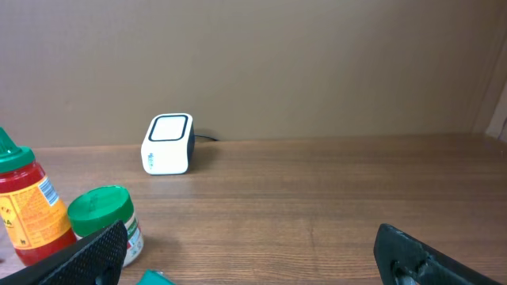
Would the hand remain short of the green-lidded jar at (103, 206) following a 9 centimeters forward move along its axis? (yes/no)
yes
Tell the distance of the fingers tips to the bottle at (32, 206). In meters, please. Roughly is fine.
0.29 meters
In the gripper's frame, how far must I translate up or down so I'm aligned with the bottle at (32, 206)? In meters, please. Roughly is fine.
0.10 meters down
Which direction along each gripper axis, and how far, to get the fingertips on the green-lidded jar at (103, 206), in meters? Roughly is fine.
0.17 meters left, 0.11 meters down and 0.16 meters forward
